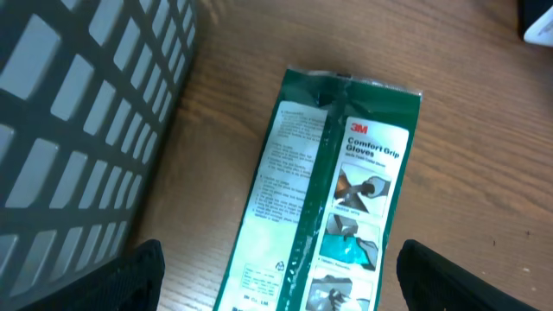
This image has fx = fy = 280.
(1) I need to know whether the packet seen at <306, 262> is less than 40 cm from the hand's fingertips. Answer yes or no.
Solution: yes
